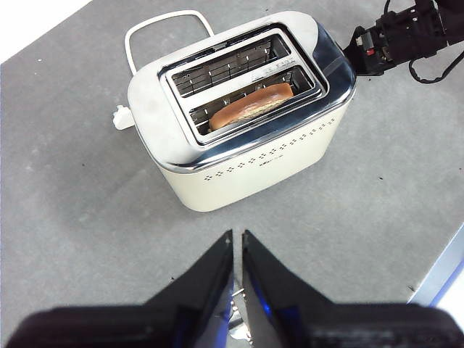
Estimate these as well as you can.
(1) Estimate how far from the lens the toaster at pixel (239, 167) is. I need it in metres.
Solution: ~0.375 metres
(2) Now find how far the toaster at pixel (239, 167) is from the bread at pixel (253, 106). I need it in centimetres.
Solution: ~6.9 centimetres
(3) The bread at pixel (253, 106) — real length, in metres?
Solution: ~0.100 metres
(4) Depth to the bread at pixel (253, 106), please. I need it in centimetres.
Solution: ~35.6 centimetres
